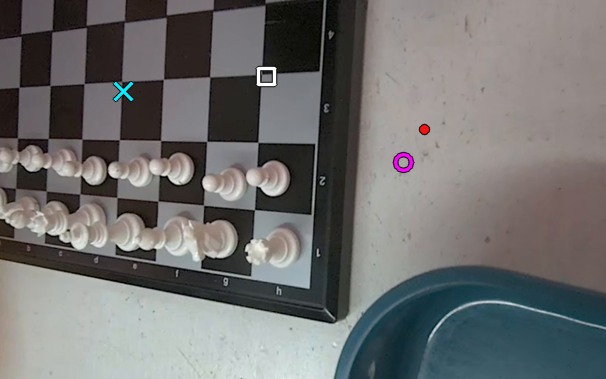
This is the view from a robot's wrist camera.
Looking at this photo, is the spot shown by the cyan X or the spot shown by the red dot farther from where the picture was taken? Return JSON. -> {"answer": "spot shown by the cyan X"}
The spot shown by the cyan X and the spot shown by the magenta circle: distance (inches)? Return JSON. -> {"answer_in": 6.6}
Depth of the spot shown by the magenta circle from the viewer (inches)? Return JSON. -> {"answer_in": 9.5}
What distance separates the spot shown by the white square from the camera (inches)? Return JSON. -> {"answer_in": 10.1}
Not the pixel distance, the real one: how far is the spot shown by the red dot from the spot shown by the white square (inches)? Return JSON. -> {"answer_in": 3.2}
